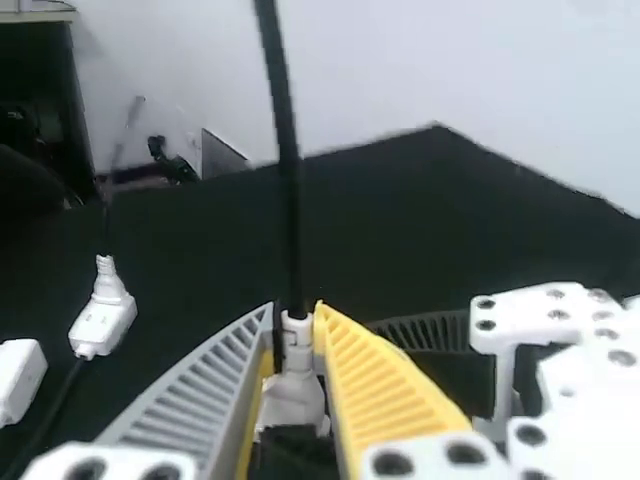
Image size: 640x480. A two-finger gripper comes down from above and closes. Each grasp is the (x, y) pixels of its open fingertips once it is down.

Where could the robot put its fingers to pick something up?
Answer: [[82, 288], [136, 294]]

